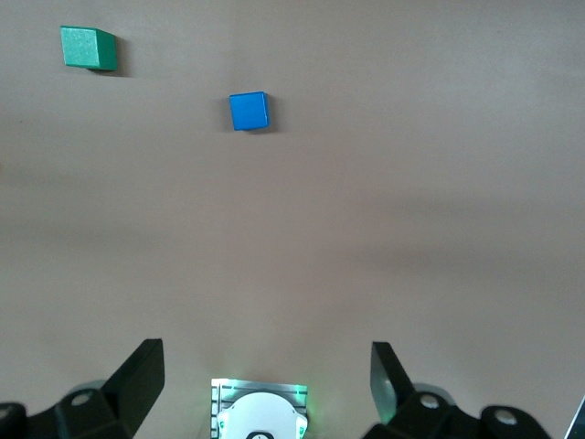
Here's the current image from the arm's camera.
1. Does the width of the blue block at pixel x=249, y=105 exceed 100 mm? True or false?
False
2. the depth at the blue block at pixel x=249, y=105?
50.4 cm
